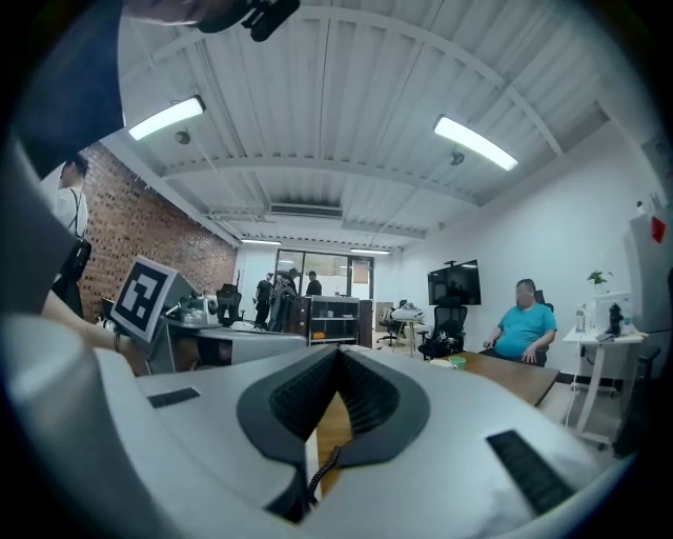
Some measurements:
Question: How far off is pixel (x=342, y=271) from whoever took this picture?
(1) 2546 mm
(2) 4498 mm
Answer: 2

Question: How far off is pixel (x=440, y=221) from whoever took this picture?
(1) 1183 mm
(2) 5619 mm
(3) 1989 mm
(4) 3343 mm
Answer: 4

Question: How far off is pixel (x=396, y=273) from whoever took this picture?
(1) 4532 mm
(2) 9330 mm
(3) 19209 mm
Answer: 1

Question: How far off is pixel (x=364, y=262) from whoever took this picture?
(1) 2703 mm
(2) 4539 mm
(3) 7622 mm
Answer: 2

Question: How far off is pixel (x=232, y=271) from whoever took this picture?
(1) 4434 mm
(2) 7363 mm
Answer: 1

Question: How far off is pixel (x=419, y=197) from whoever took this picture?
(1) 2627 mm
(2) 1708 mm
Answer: 1

